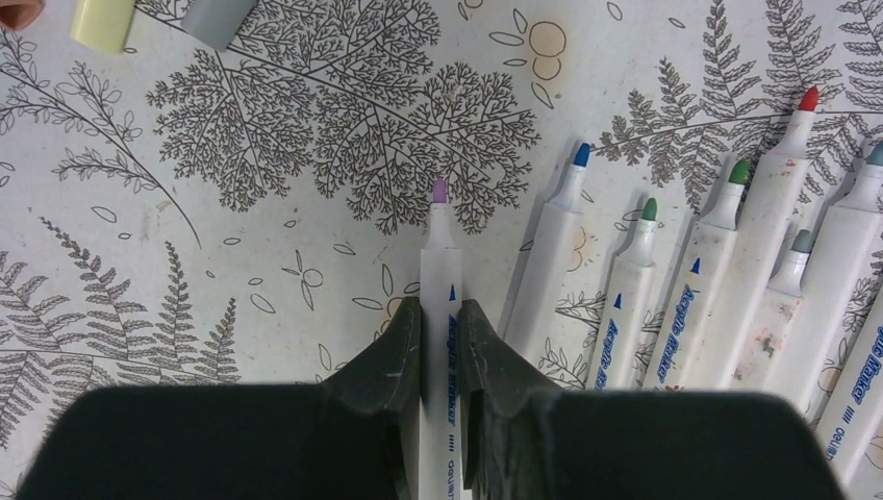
the grey cap seen at (216,30) side relative to gripper (left/right)	left
viewer distance to the grey cap seen at (216,30)	13 cm
